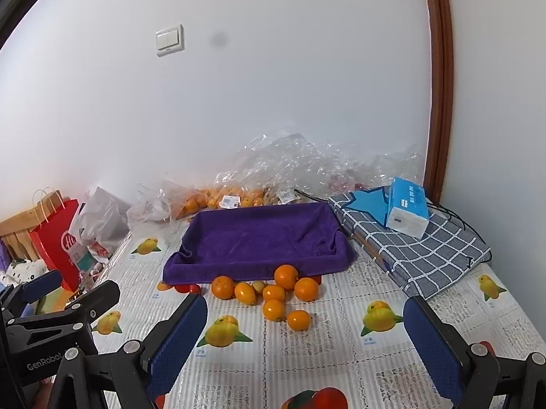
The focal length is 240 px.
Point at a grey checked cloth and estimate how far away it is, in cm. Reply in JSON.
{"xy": [425, 265], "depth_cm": 41.6}
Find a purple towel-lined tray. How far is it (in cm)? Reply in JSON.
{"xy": [246, 243], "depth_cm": 52.0}
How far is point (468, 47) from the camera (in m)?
0.430
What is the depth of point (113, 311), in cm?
34.7
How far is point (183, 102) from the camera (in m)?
0.579
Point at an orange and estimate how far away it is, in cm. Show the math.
Pixel: (286, 276)
Edges: (275, 270), (296, 281)
Apparent size = √((296 - 275)² + (281 - 270)²) = 24 px
Actual size ≈ 4.1 cm
Depth = focal length · actual size / apparent size = 240 · 4.1 / 24 = 41.0 cm
